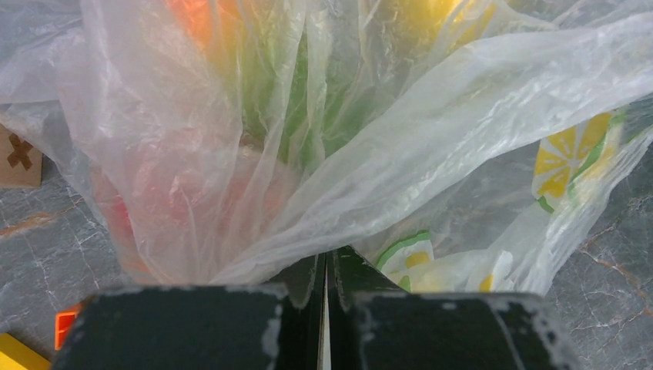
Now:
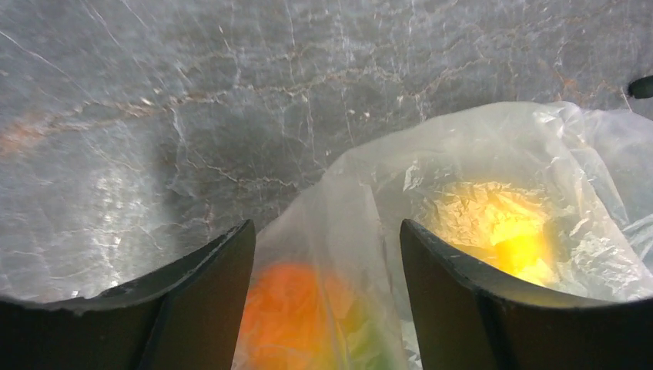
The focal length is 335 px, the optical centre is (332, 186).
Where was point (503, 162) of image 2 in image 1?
out of view
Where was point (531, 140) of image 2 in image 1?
out of view
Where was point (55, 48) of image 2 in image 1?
out of view
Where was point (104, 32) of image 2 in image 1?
out of view
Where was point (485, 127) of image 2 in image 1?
out of view
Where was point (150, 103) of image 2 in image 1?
out of view
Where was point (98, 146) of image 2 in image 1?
out of view
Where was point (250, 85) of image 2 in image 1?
out of view
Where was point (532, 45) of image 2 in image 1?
out of view
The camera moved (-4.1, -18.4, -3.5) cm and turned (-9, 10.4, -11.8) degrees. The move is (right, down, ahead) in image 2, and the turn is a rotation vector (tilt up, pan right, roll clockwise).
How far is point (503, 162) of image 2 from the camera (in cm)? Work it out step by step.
Same point in image 1: out of view, so can't triangulate
Estimated depth ≈ 21.6 cm
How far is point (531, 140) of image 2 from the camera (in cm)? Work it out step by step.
Same point in image 1: out of view, so can't triangulate
Estimated depth ≈ 22.5 cm
